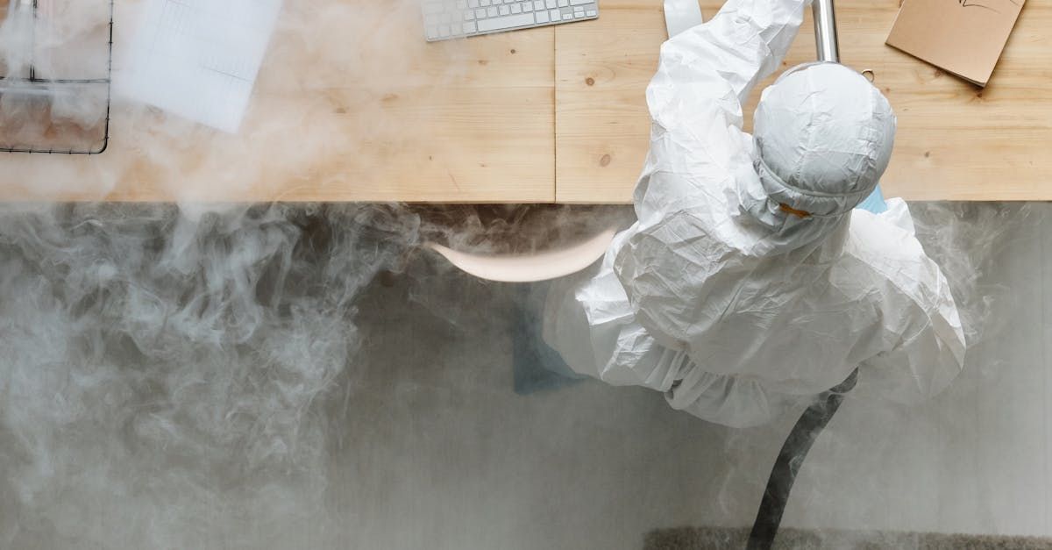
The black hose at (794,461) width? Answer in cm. around 4.3 cm
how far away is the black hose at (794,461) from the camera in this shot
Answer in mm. around 1968 mm
